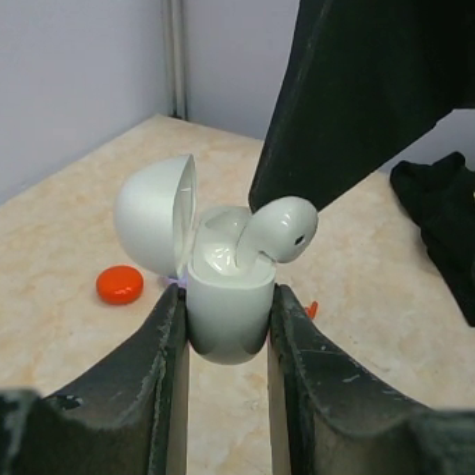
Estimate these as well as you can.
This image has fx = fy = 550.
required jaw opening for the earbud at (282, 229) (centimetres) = 1.8
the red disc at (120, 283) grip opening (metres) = 0.047
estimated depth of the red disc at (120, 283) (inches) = 22.0
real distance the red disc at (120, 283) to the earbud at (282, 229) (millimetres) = 455
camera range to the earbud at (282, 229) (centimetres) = 12.4
